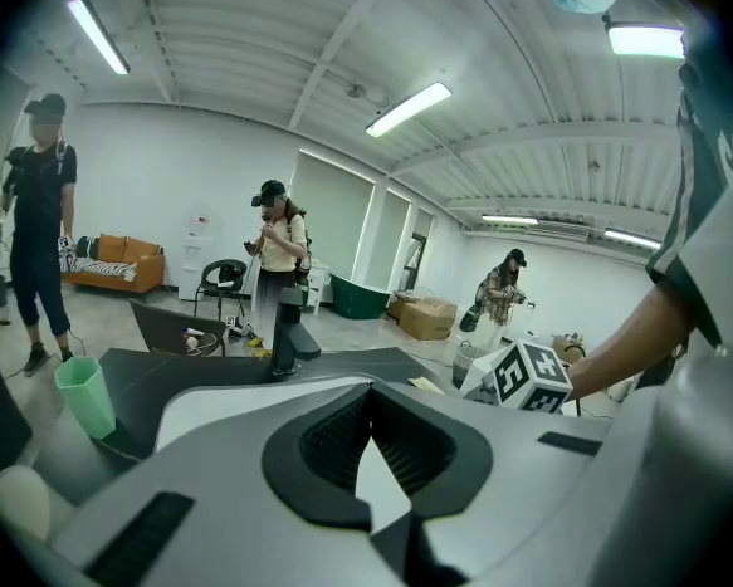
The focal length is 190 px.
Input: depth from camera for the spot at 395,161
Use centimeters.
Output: 307.9 cm.
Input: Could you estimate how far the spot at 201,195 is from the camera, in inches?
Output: I'd estimate 78.7 in.
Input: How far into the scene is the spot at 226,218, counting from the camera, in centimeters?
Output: Maybe 229.2 cm.
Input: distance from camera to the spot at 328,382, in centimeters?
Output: About 40.8 cm from the camera.
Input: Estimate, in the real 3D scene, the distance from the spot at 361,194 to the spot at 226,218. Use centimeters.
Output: My estimate is 239.2 cm.
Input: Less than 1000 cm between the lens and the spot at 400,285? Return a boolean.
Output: True
